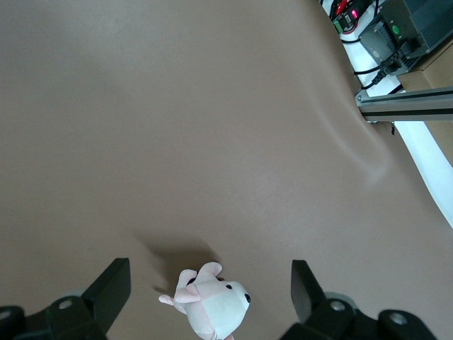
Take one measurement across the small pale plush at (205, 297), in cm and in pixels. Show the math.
Actual size ~ 13.9 cm
Endpoints: (180, 274), (237, 326)
Size in the image = sqrt((237 - 180)**2 + (326 - 274)**2) = 77 px
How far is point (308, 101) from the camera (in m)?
0.568
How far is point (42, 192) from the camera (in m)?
0.515
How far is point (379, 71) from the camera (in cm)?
54.9
